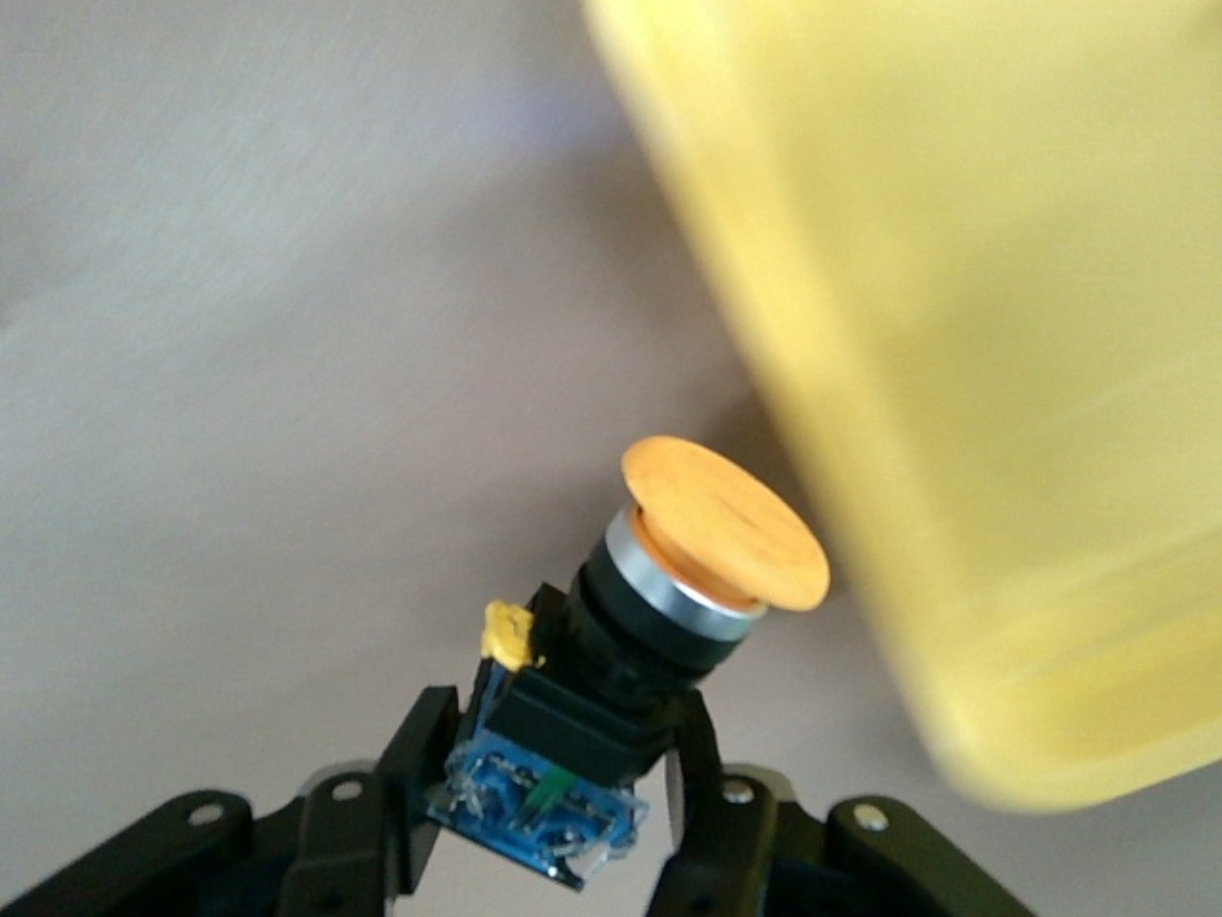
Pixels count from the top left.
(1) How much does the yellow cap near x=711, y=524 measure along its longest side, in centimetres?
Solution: about 3.9cm
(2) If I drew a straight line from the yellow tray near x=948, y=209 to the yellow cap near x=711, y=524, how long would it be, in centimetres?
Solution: about 10.7cm
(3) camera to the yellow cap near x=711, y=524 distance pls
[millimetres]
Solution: about 118mm
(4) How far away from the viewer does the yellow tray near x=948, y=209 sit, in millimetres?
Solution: about 171mm
